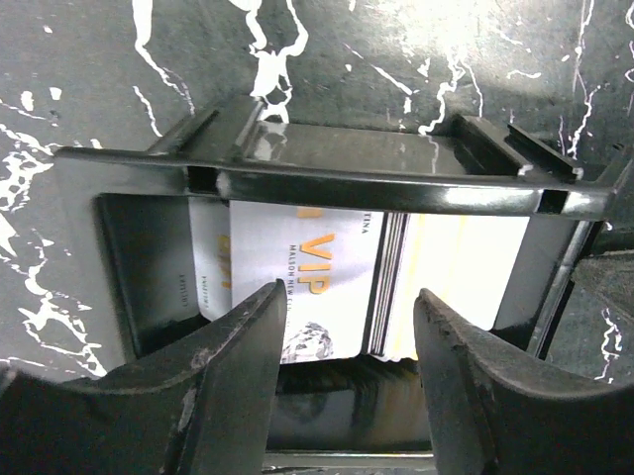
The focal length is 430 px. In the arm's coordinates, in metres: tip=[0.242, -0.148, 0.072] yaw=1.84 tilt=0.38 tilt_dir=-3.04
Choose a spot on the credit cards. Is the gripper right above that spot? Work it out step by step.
Credit cards: at (317, 268)
Where the gripper would land: (344, 268)
Gap right in the picture ≈ -0.010 m
Gap up in the picture ≈ 0.001 m
Picture right, in the arm's axes = (cos(yaw), sin(yaw)) = (cos(1.84), sin(1.84)) = (-0.266, 0.964)
Picture up, in the arm's axes = (-sin(yaw), cos(yaw)) = (-0.964, -0.266)
Move = gap right · picture right + gap up · picture up = -0.010 · (-0.266, 0.964) + 0.001 · (-0.964, -0.266) = (0.002, -0.010) m
Goal = tip + move = (0.242, -0.148) + (0.002, -0.010) = (0.244, -0.158) m
Length of the move = √(0.002² + (-0.010)²) = 0.010 m
Lined up (within 0.02 m)? 0.010 < 0.02, so yes
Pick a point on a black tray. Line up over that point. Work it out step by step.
Black tray: at (339, 183)
Where the gripper would land: (344, 268)
Gap right in the picture ≈ -0.003 m
Gap up in the picture ≈ 0.050 m
Picture right, in the arm's axes = (cos(yaw), sin(yaw)) = (cos(1.84), sin(1.84)) = (-0.266, 0.964)
Picture up, in the arm's axes = (-sin(yaw), cos(yaw)) = (-0.964, -0.266)
Move = gap right · picture right + gap up · picture up = -0.003 · (-0.266, 0.964) + 0.050 · (-0.964, -0.266) = (-0.047, -0.016) m
Goal = tip + move = (0.242, -0.148) + (-0.047, -0.016) = (0.195, -0.164) m
Length of the move = √((-0.047)² + (-0.016)²) = 0.050 m
Lined up already (within 0.02 m)? 0.050 ≥ 0.02, so no
